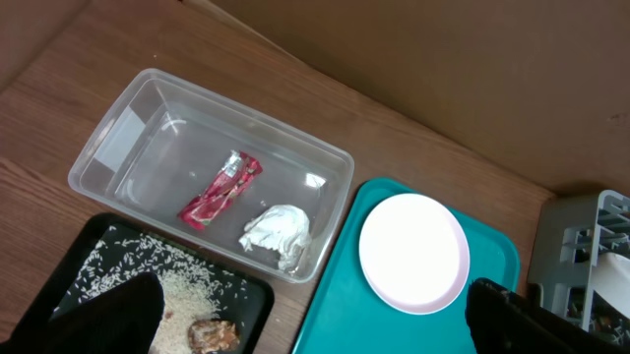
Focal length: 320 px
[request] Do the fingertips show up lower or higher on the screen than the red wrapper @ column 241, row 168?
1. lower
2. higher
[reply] 1
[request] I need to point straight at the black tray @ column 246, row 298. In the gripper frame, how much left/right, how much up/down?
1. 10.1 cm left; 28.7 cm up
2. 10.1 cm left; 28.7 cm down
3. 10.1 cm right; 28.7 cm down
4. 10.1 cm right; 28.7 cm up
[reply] 2
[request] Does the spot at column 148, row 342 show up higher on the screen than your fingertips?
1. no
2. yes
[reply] 1
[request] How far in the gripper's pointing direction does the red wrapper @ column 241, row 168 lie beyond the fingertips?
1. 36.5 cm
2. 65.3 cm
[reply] 1
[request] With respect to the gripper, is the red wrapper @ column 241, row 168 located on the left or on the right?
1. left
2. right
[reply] 1
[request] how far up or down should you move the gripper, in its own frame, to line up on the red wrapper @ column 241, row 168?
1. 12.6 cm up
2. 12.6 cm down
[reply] 2
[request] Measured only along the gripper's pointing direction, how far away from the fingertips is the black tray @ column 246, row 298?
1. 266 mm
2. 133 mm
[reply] 1
